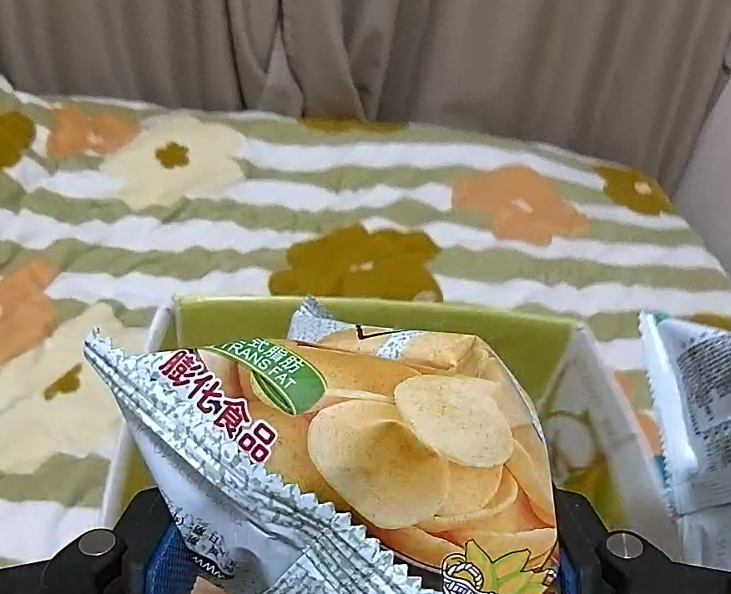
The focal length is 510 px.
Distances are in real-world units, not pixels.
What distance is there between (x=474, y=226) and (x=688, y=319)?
520 millimetres

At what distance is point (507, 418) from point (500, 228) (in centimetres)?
102.3

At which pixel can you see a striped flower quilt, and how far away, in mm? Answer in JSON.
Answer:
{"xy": [196, 204], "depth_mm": 969}

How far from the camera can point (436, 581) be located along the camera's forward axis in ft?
0.245

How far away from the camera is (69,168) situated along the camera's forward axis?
96.4 centimetres

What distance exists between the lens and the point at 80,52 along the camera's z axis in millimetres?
1013

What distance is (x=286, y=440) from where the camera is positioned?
0.086 m

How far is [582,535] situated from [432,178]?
1124 millimetres

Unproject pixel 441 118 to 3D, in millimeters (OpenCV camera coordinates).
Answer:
(202, -480, 1316)

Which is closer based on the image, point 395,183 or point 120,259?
point 120,259

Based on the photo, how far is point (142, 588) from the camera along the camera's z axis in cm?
7.0

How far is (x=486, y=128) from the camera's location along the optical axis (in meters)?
1.349

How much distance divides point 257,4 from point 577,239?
0.902m

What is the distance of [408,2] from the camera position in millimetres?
1121

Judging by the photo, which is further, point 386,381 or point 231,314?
point 231,314

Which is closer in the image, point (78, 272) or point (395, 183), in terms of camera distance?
point (78, 272)

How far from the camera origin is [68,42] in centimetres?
98.7

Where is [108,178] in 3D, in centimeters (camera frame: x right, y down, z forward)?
(-53.9, -25.3, 96.5)
